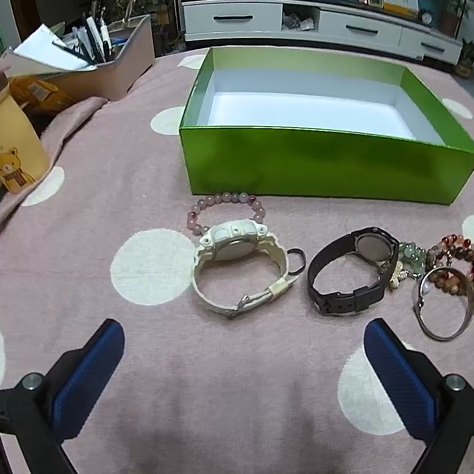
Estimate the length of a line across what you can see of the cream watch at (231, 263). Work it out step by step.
True size ≈ 6.3 cm
Endpoints: (199, 241), (278, 296)
Size in pixels = √((278 − 199)² + (296 − 241)²) = 96 px
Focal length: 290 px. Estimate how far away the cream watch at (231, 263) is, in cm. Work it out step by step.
Depth = focal length × true size / size in pixels = 290 × 6.3 / 96 = 19.0 cm
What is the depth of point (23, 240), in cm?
23.5
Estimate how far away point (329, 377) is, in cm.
17.0
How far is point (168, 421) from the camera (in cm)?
15.4
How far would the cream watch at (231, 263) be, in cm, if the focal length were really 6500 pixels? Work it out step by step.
Depth = focal length × true size / size in pixels = 6500 × 6.3 / 96 = 426.6 cm
